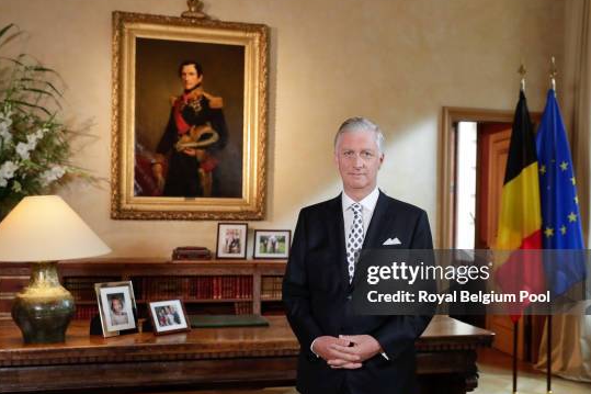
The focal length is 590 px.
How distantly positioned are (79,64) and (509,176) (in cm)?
364

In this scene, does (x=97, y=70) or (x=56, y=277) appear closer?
(x=56, y=277)

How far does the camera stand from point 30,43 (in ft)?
15.7

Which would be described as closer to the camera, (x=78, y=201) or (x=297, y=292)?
(x=297, y=292)

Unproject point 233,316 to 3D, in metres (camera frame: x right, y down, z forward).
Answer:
(-0.32, 0.61, 2.99)

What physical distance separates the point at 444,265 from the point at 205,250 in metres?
2.42

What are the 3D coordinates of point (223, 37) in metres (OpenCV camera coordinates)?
(-0.63, -1.38, 5.12)

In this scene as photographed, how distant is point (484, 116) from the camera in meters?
5.64

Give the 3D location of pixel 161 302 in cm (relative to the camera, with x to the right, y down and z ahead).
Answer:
(-61, 48, 265)

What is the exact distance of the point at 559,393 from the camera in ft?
15.0

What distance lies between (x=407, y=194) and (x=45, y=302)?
12.2ft

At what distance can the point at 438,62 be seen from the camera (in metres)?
5.53

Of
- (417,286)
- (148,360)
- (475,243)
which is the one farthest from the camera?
(475,243)

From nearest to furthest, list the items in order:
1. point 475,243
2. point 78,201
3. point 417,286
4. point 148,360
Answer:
point 417,286 < point 148,360 < point 78,201 < point 475,243

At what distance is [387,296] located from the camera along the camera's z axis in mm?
1816

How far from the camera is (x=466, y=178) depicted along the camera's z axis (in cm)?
701

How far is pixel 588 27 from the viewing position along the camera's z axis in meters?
5.14

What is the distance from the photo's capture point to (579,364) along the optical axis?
4.97 m

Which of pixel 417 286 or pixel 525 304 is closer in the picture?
pixel 417 286

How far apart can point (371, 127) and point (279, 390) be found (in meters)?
3.27

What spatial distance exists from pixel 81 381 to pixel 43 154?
111 inches

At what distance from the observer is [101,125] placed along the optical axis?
16.1 ft

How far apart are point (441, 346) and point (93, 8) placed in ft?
13.0
